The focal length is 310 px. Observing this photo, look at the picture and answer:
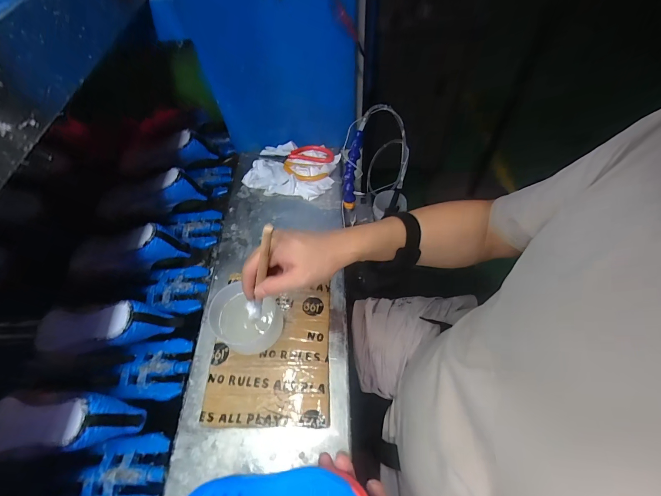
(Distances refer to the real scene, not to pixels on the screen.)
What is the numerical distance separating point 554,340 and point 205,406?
428 millimetres

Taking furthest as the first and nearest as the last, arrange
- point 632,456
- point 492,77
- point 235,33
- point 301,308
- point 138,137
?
point 492,77, point 138,137, point 235,33, point 301,308, point 632,456

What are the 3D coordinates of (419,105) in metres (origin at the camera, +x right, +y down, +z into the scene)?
(0.356, -0.571, 1.232)

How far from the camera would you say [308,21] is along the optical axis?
51.4 cm

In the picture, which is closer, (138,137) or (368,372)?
(368,372)

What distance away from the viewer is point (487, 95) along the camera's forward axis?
4.040 feet

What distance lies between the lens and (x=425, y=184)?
172.3 centimetres

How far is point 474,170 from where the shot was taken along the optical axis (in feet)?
5.48

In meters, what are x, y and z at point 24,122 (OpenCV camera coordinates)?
(-0.281, -0.115, 0.283)

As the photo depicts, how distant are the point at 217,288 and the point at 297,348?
184 mm

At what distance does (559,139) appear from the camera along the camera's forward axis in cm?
146.6

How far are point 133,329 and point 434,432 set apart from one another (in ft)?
1.45

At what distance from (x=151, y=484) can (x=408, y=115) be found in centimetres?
136.5

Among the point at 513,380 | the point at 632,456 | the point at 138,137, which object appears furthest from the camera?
the point at 138,137

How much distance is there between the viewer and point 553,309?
249 millimetres

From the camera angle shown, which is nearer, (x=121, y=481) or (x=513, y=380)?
(x=513, y=380)

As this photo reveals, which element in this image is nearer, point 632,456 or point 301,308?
point 632,456

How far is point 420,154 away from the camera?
1.51 m

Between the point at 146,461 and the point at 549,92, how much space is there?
1724mm

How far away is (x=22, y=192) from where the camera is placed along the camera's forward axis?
26.69 inches

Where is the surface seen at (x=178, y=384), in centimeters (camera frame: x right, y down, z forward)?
(-24.3, 21.8, 49.5)

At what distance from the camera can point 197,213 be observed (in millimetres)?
700

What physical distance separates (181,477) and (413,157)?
4.859ft
